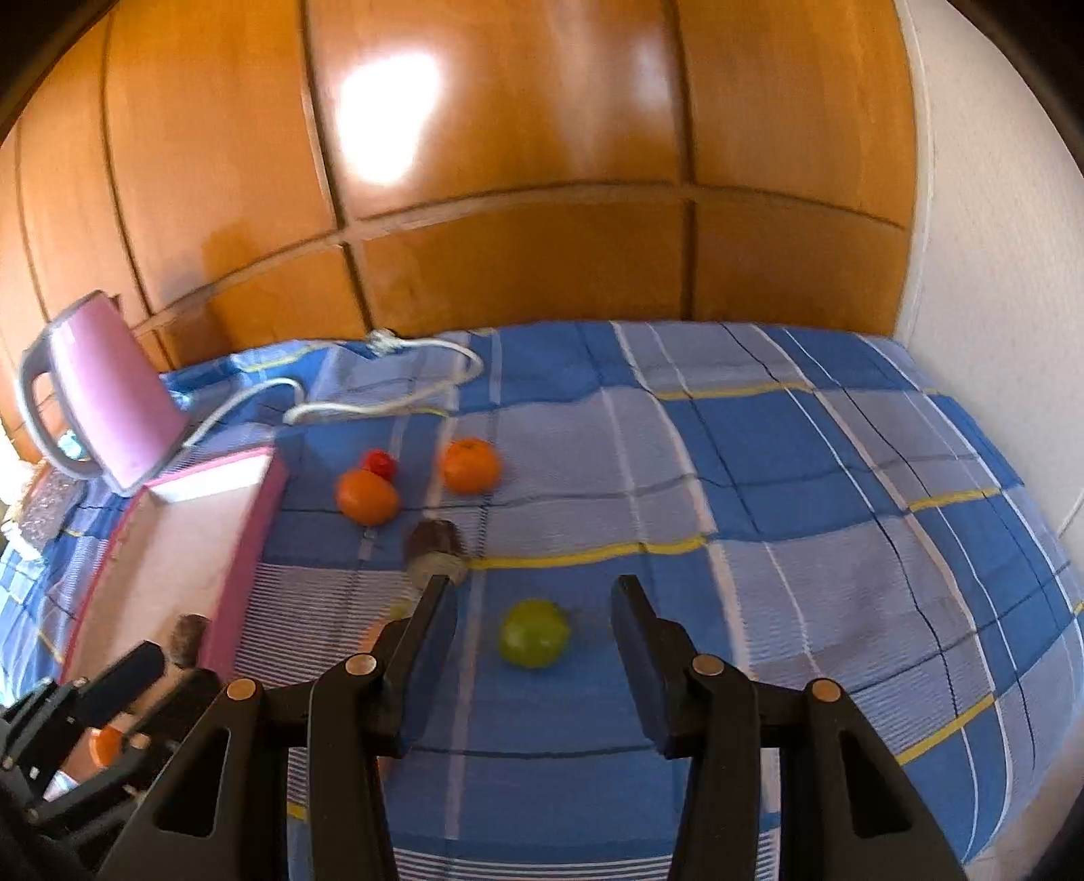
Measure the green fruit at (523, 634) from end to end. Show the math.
Actual size ~ 3.1 cm
Edge pixels: (498, 634), (571, 634)
Size in the image = 571 - 498 = 73 px
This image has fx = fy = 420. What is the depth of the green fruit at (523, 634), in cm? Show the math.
Distance = focal length * actual size / size in the image = 420 * 3.1 / 73 = 17.8 cm
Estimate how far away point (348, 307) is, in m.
0.436
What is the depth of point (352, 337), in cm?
46.1
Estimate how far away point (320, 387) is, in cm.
39.6
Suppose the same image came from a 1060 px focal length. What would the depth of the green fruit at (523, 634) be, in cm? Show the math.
Distance = focal length * actual size / size in the image = 1060 * 3.1 / 73 = 45.0 cm
